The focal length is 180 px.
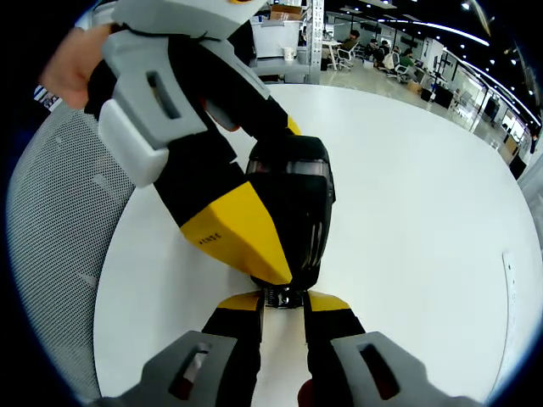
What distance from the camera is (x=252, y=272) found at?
0.070 metres

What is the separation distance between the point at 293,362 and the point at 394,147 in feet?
0.943

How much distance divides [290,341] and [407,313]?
0.100 metres

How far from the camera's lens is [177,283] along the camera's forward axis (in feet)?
0.420

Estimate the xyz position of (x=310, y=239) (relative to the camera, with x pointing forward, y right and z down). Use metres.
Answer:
(0.081, 0.015, 0.014)

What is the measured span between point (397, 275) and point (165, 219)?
232 mm

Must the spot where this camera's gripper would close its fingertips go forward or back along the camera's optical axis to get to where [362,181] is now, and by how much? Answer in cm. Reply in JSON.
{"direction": "forward", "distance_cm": 5.5}

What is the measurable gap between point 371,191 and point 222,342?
18.4 centimetres

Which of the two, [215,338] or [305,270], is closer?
[215,338]

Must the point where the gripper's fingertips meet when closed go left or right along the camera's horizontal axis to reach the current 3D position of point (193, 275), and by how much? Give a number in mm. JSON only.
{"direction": "left", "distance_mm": 76}

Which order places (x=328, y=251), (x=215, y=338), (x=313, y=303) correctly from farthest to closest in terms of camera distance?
(x=328, y=251)
(x=313, y=303)
(x=215, y=338)

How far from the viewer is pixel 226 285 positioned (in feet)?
0.421

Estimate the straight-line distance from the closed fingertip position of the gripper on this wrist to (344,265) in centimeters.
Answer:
5.2

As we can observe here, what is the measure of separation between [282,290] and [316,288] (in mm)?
30

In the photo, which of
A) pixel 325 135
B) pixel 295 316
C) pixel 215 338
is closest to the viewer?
pixel 215 338

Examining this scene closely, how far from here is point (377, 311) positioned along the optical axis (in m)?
0.109

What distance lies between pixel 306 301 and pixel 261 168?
78 millimetres

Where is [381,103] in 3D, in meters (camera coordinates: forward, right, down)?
(0.310, 0.233, -0.237)

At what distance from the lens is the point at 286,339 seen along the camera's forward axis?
0.104m

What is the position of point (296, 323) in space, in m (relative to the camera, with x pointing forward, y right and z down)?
(0.110, 0.013, 0.083)

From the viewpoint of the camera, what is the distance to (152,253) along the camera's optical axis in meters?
0.143

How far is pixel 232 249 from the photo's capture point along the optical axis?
0.061 meters

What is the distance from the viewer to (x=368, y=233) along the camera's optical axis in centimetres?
14.7

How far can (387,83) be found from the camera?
274.5 centimetres

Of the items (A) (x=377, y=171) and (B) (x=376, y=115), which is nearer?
(A) (x=377, y=171)

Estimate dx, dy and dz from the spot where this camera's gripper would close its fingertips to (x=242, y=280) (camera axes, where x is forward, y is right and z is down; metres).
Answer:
(0.005, -0.032, -0.006)

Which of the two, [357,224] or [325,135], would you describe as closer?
[357,224]
